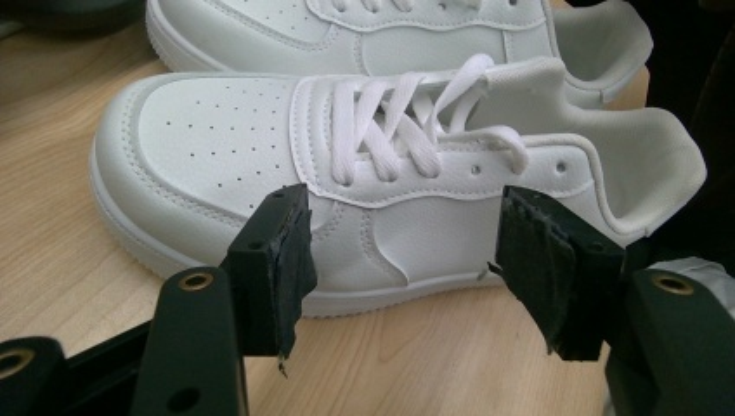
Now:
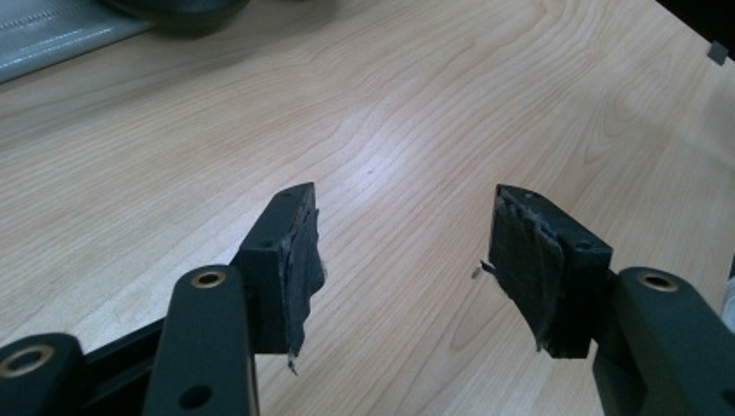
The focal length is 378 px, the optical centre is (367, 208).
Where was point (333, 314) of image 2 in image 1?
out of view
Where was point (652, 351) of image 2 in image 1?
on the gripper
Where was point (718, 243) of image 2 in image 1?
hidden
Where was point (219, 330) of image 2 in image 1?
on the gripper
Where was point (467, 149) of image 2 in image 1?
hidden
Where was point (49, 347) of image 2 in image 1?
on the gripper
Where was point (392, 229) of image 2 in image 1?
hidden
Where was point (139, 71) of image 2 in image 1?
out of view
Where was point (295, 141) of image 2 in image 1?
[77, 255]
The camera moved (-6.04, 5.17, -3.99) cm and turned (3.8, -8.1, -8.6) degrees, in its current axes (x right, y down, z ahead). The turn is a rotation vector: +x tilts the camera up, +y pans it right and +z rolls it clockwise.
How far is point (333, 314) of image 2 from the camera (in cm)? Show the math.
In image 1: out of view, so can't triangulate
Depth ≈ 17.4 cm
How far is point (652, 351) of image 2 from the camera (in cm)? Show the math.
In image 1: it moves with the camera, so can't triangulate
Depth ≈ 5.6 cm
